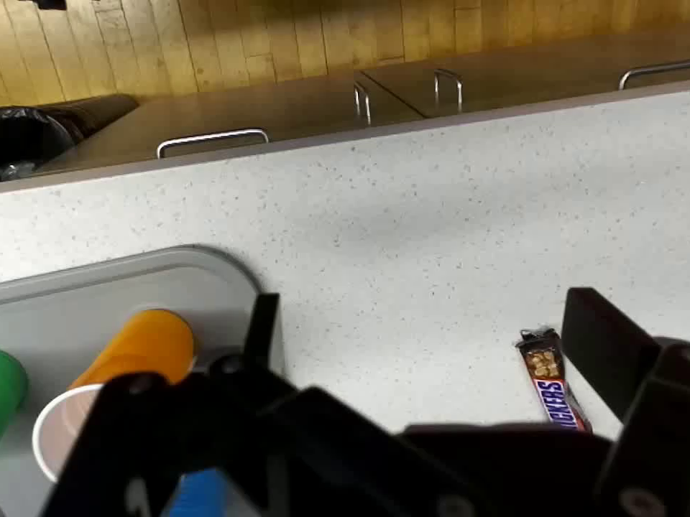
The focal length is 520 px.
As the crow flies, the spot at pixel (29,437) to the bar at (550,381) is 0.449 meters.
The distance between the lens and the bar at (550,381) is 0.453 meters.
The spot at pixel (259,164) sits 0.370 meters from the camera.
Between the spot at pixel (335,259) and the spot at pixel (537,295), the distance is 0.173 meters.
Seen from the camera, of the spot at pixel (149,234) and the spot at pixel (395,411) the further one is the spot at pixel (395,411).
